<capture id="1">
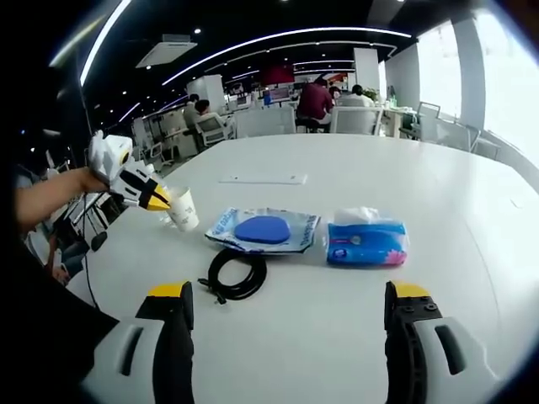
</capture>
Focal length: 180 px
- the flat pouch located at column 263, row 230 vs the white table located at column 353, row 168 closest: flat pouch
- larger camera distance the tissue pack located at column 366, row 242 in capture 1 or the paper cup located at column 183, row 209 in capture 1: paper cup
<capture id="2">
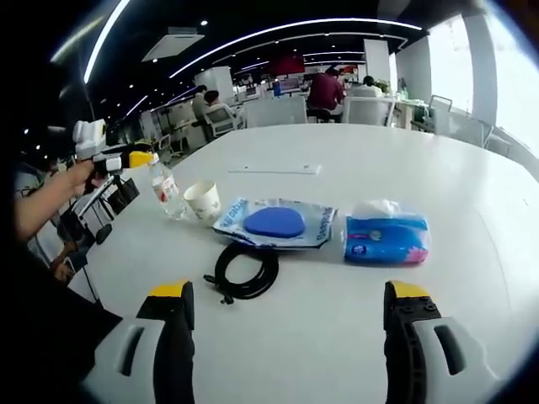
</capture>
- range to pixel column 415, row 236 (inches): 8.5
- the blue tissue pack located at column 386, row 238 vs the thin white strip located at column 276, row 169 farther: thin white strip
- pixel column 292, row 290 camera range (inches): 9.4
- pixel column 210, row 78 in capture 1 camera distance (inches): 151.9
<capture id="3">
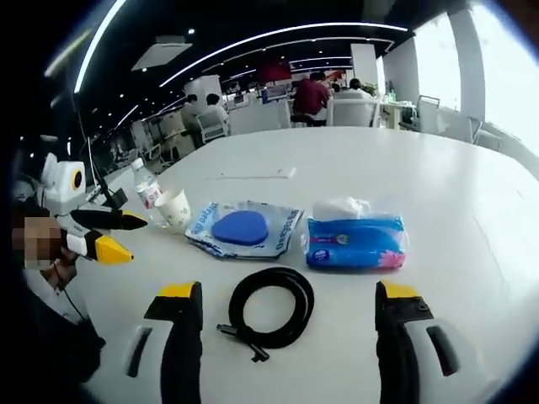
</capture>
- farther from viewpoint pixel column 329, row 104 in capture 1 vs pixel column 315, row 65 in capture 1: pixel column 315, row 65 in capture 1
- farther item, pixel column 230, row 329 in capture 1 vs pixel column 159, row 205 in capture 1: pixel column 159, row 205 in capture 1
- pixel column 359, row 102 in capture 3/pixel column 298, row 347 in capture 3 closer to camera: pixel column 298, row 347 in capture 3
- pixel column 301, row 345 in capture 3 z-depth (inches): 6.2
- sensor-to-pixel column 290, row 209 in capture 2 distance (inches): 14.2
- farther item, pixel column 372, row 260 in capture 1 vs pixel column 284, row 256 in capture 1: pixel column 284, row 256 in capture 1
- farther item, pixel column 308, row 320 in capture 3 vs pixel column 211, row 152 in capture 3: pixel column 211, row 152 in capture 3
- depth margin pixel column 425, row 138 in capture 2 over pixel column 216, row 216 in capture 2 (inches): 12.4
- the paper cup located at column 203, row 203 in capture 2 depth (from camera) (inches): 13.4
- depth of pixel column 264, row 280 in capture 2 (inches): 9.9
